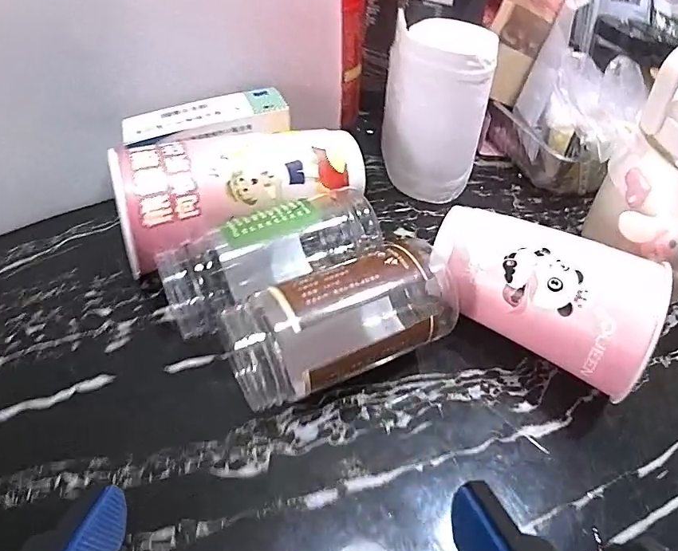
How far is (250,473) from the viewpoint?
0.772ft

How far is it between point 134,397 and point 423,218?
0.25 m

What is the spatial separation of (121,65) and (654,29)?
0.57 metres

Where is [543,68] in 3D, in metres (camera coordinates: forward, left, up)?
(0.372, -0.178, 0.183)

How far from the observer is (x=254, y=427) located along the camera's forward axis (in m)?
0.25

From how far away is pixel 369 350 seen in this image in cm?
24.4

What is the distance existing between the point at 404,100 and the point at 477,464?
25.3cm

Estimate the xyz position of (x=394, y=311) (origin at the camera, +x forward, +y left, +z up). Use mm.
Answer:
(246, -28, -18)

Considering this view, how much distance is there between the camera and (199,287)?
0.835 ft

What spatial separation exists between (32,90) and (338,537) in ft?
1.20

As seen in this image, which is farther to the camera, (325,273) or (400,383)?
(400,383)

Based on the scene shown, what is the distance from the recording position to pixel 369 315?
0.24 m

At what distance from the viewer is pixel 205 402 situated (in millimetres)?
262

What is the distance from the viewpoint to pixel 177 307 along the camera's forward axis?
0.825 ft

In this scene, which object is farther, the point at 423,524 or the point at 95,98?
the point at 95,98

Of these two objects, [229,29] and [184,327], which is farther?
[229,29]

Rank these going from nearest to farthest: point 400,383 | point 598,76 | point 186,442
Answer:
point 186,442 → point 400,383 → point 598,76

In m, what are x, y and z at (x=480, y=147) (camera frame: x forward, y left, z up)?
(0.446, -0.136, 0.124)

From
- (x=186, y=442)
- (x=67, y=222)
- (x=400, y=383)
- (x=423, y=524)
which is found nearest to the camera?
(x=423, y=524)

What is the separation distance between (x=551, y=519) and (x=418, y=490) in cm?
7.8

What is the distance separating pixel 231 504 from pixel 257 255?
13.3 cm

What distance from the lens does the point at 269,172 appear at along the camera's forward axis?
0.30 meters

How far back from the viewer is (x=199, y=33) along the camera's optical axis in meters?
0.32
